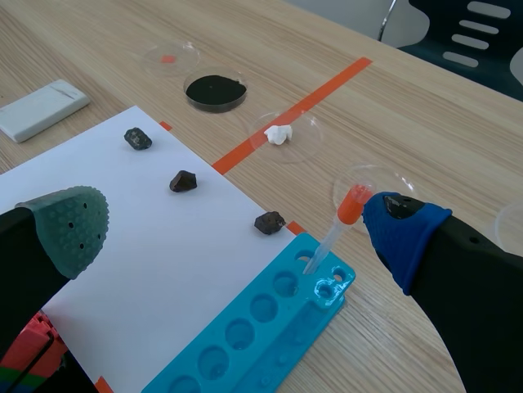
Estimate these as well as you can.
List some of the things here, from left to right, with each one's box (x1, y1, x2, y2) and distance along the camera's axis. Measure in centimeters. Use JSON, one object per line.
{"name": "white paper sheet", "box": [0, 107, 294, 393], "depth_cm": 31.1}
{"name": "white rectangular box", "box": [0, 79, 90, 142], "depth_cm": 38.3}
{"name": "dark rock", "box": [124, 128, 152, 151], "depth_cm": 36.5}
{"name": "clear petri dish", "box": [142, 41, 200, 77], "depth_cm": 49.4}
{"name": "blue test tube rack", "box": [142, 233, 355, 393], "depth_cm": 19.4}
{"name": "dark rock", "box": [169, 170, 197, 192], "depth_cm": 33.7}
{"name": "clear petri dish", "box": [183, 66, 248, 113], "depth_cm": 44.7}
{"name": "clear petri dish", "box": [248, 111, 324, 163], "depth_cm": 40.1}
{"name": "dark rock", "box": [254, 211, 286, 235], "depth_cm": 30.5}
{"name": "white cotton ball", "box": [264, 125, 293, 145], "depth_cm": 38.3}
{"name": "orange pipette", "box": [303, 184, 373, 274], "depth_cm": 16.2}
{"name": "clear petri dish", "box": [333, 163, 419, 234], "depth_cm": 36.6}
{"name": "black chair", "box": [400, 0, 523, 101], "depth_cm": 99.9}

